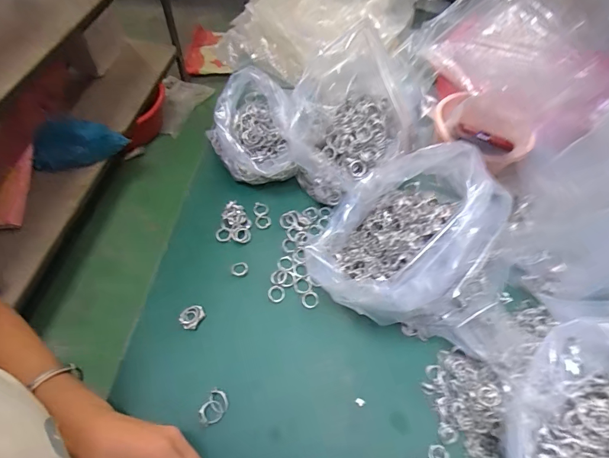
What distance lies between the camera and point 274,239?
1.687ft

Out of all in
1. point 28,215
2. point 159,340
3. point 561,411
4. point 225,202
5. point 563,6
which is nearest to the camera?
point 561,411

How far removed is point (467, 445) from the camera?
383mm

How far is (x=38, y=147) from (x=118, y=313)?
60.1 centimetres

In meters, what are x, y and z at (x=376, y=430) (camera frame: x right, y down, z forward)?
(0.077, 0.214, 0.392)

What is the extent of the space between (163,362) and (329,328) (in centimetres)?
19.1

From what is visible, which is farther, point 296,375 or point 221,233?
point 221,233

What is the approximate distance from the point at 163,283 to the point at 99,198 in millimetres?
883

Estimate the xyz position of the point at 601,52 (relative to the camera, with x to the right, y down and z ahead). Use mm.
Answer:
(516, -307, 642)

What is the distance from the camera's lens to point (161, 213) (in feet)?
5.371

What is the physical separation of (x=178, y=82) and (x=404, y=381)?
1.655m

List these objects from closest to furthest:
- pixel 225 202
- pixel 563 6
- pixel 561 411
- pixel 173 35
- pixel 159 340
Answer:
pixel 561 411, pixel 159 340, pixel 225 202, pixel 563 6, pixel 173 35

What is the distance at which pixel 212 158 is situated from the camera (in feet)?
2.042

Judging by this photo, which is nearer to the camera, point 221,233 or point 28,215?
point 221,233

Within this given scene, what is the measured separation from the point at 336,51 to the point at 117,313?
1208mm

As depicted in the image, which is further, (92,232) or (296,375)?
(92,232)

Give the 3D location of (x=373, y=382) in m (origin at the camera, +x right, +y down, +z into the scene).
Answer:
(0.078, 0.174, 0.419)

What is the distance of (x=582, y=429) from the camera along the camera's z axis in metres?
0.321

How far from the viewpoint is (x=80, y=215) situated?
118.5 cm

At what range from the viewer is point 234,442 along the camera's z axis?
1.224 ft

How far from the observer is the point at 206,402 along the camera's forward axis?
38.8cm

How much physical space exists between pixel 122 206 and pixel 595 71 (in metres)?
1.526

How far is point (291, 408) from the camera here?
39.9 cm
